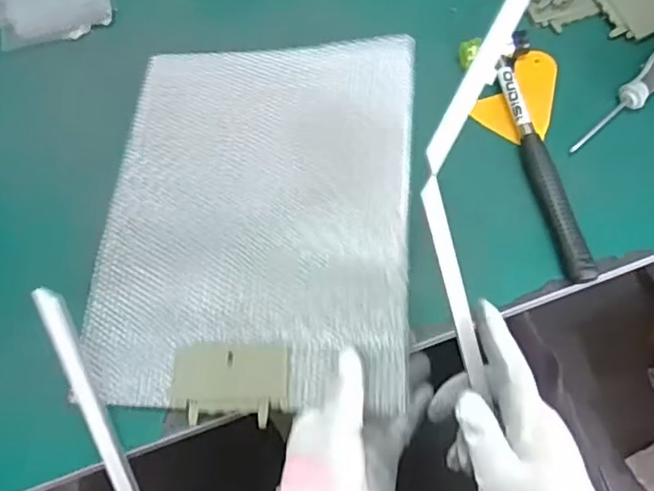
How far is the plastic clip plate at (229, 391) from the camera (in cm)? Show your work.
Endpoints: (171, 385), (288, 385)
Actual size ≈ 8.4 cm
Size in pixels = 288 - 171 = 117 px
Focal length ≈ 610 px
Depth = focal length × actual size / size in pixels = 610 × 8.4 / 117 = 43.8 cm
